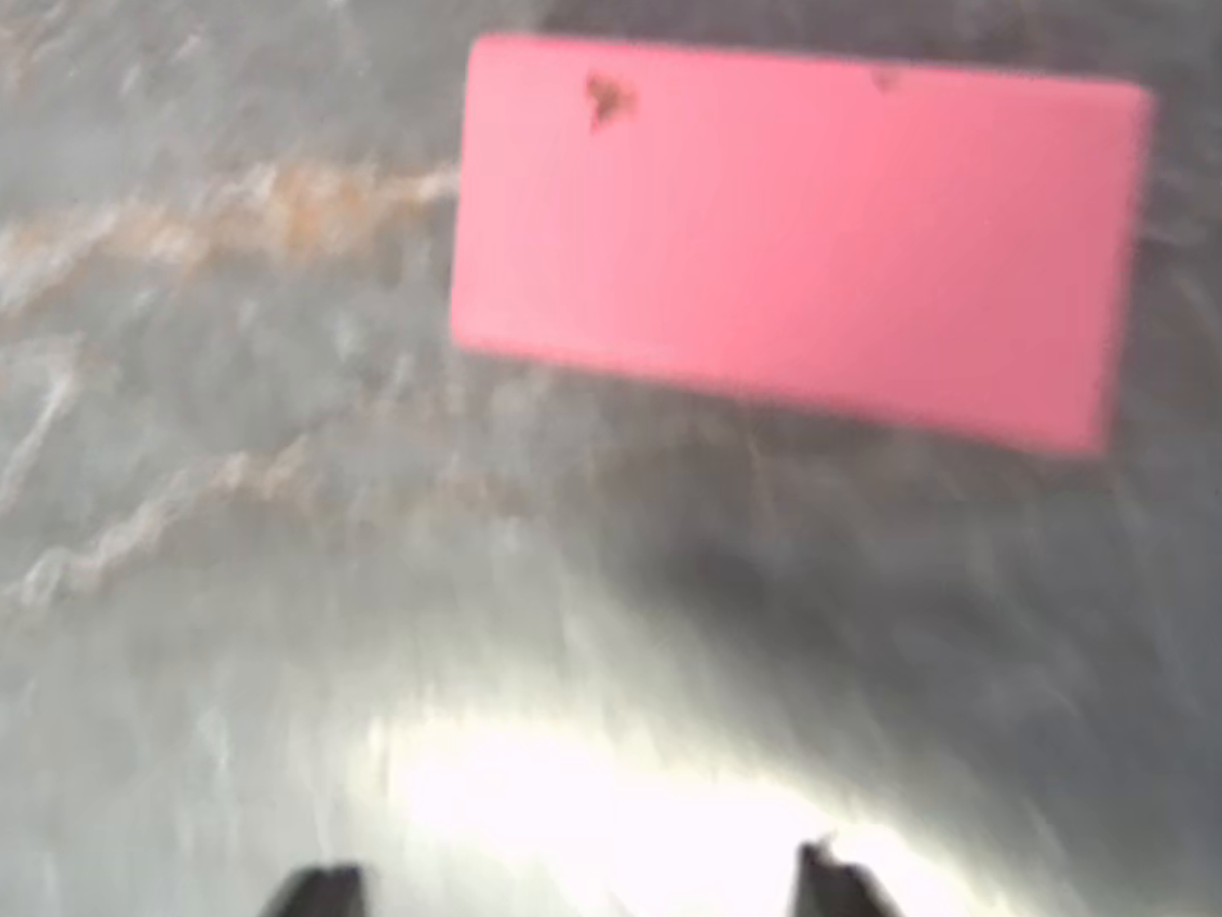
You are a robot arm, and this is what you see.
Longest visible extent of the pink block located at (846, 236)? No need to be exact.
60 mm

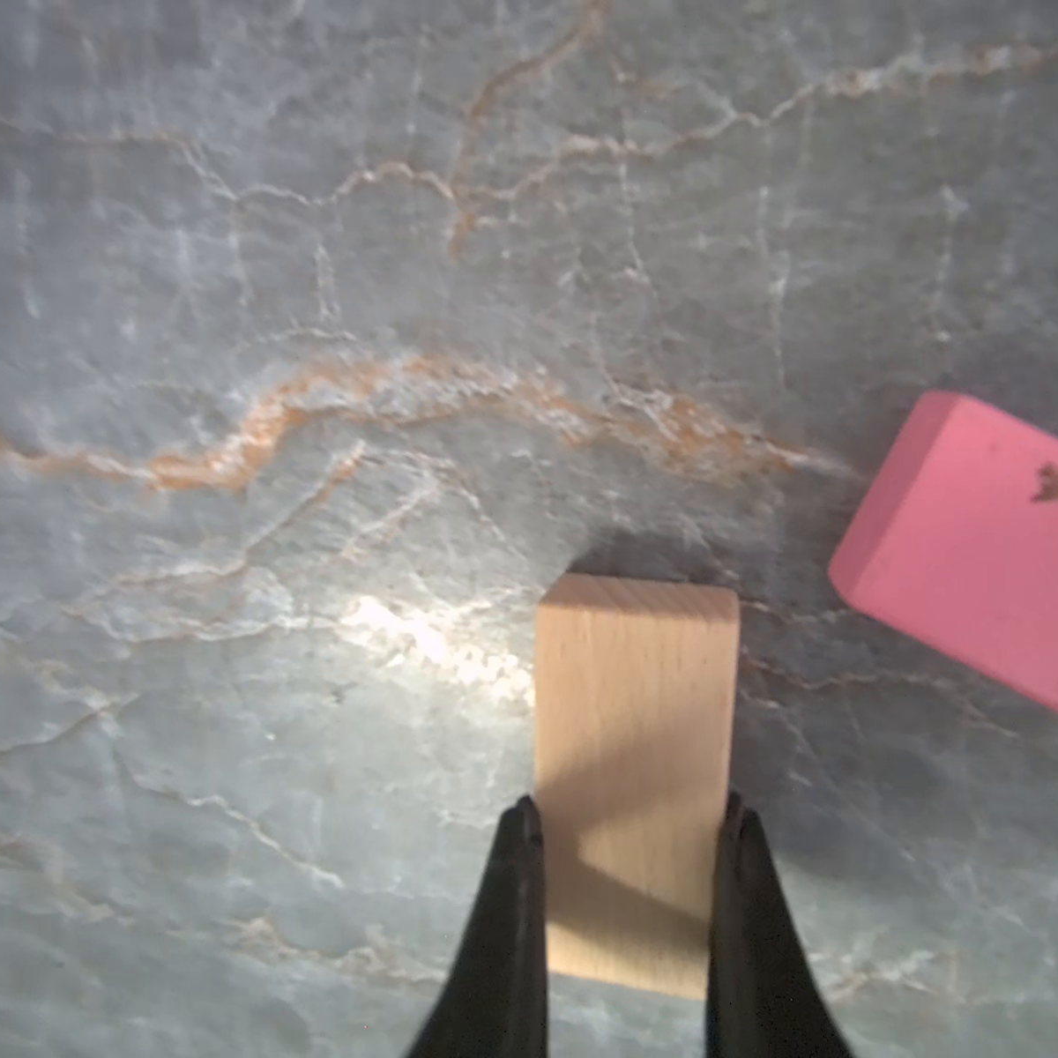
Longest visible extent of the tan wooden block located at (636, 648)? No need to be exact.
59 mm

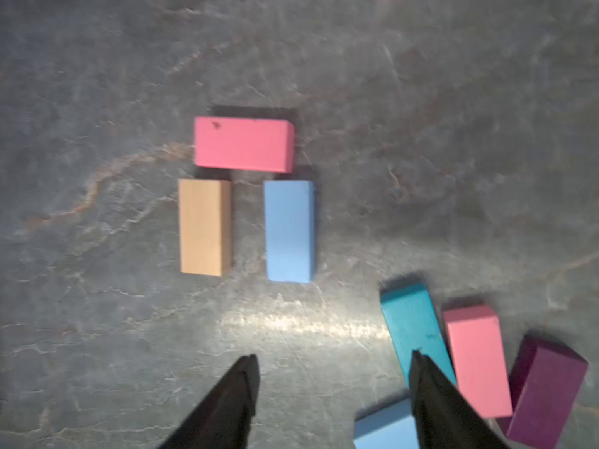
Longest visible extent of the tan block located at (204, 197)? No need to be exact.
59 mm

